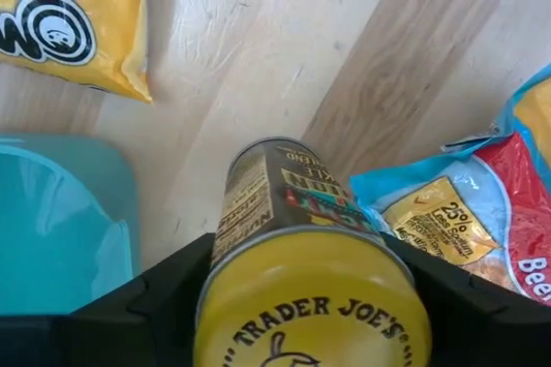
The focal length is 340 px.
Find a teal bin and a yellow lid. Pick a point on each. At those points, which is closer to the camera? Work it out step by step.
Teal bin: pixel (36, 249), depth ≈ 16.6 cm
Yellow lid: pixel (312, 308), depth ≈ 6.0 cm
Comparison: 6.0 < 16.6
Closer: yellow lid
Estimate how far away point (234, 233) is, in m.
0.077
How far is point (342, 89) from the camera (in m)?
0.150
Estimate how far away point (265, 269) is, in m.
0.060
